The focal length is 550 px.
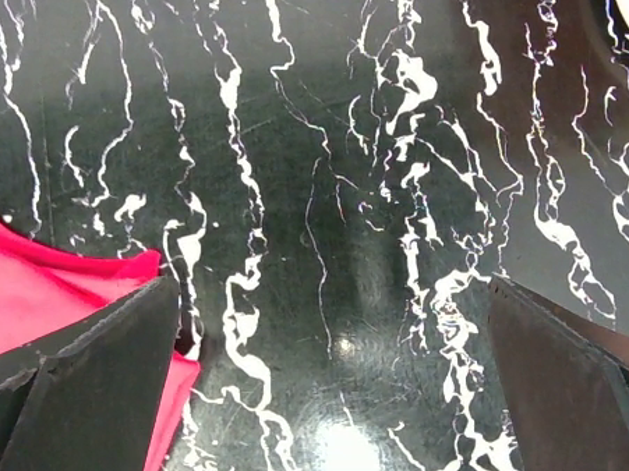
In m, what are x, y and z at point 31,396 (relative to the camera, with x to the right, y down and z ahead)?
(-0.041, 0.024, 0.081)

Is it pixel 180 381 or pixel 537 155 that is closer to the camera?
pixel 180 381

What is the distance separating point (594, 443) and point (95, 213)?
338 millimetres

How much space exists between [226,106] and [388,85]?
11.0 centimetres

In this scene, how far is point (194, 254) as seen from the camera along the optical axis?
0.362m

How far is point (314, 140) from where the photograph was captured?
366 mm

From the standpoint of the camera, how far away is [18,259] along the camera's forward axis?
34.0cm

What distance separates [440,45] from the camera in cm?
36.9

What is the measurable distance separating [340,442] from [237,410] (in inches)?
2.74

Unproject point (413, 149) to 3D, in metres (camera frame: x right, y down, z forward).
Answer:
(0.067, -0.058, 0.365)

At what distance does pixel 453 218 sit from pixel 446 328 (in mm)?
73

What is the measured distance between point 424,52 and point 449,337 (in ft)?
0.636

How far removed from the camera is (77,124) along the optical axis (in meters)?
0.367

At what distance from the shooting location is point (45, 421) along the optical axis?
8.5 centimetres

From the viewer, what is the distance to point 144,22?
1.217ft

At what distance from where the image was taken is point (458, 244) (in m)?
0.361

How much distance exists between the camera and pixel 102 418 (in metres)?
0.105

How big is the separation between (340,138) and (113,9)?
7.05 inches

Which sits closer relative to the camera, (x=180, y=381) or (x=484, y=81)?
(x=180, y=381)

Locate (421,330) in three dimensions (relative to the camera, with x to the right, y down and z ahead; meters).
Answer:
(0.071, 0.063, 0.358)

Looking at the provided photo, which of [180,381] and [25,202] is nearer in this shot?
[180,381]
